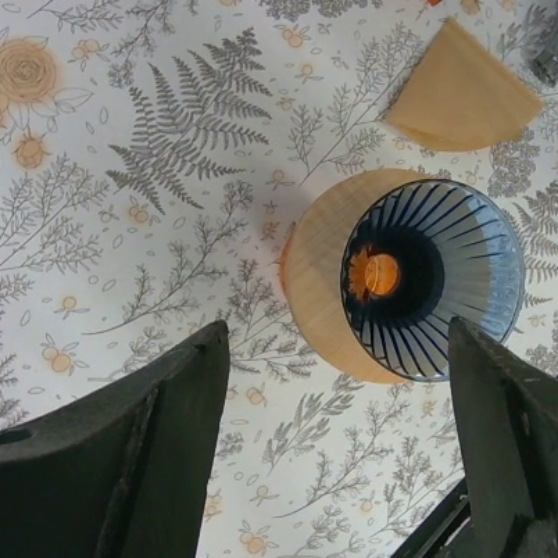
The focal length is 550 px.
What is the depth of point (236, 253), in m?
0.416
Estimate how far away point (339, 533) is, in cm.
44.1
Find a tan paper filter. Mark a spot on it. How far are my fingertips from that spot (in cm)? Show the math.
Where the fingertips would meet: pixel (336, 334), depth ~ 14.9 cm
Tan paper filter: pixel (461, 102), depth ~ 46.4 cm
Forward = object depth - fingertip depth = 46.4 - 14.9 = 31.5 cm
Right of the fingertips ~ 10.2 cm
Down from the fingertips ~ -15.7 cm
Distance = sqrt(forward**2 + right**2 + down**2) = sqrt(31.5**2 + 10.2**2 + (-15.7)**2) = 36.6 cm
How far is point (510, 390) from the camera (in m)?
0.096
